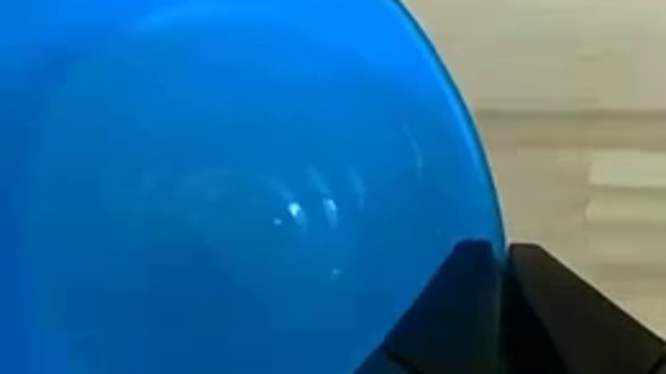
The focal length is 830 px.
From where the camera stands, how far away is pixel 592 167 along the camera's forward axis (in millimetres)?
215

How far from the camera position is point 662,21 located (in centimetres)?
20.1

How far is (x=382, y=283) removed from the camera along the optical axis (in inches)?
5.61

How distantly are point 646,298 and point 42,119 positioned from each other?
0.155 m

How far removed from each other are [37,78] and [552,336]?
0.365 ft

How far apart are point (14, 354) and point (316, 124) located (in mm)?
71

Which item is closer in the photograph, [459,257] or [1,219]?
[459,257]

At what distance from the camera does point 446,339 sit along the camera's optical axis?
0.075 meters

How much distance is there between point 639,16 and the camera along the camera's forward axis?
203 millimetres

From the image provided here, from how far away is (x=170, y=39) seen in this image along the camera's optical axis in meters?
0.151

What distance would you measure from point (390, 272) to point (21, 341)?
0.072 m

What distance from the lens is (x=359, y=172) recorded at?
14.4 cm

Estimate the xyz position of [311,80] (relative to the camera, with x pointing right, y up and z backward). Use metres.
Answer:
(-0.003, 0.018, -0.145)

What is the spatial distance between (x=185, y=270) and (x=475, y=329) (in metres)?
0.090

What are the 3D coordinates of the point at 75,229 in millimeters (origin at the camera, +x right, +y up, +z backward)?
(-47, -8, -163)

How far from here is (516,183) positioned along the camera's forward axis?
223 millimetres

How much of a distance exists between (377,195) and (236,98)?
1.22 inches

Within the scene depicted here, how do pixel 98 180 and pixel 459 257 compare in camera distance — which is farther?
pixel 98 180

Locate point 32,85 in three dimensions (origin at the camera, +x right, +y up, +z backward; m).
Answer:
(-0.053, 0.018, -0.155)

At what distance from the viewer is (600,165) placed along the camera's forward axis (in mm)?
214
